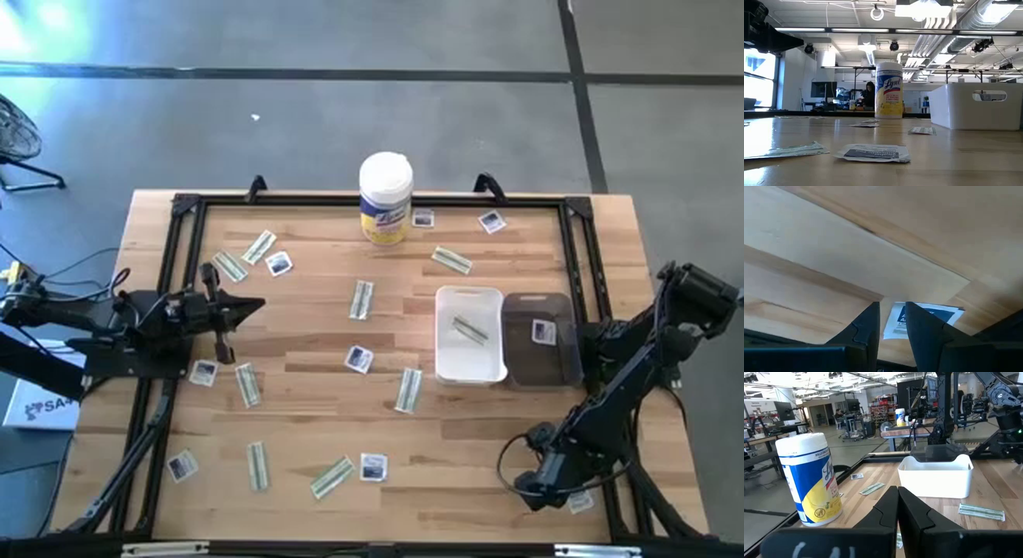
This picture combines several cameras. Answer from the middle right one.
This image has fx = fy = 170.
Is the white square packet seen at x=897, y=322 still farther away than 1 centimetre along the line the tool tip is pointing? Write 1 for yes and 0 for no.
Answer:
1
